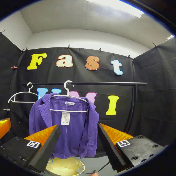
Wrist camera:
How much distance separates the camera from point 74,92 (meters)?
0.942 m or so.
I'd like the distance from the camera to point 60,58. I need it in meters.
I'd say 1.004 m.
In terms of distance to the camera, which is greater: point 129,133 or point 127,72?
That would be point 127,72.
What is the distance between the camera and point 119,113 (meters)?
Roughly 0.964 m from the viewpoint.
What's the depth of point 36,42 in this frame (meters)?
It's roughly 1.002 m from the lens.
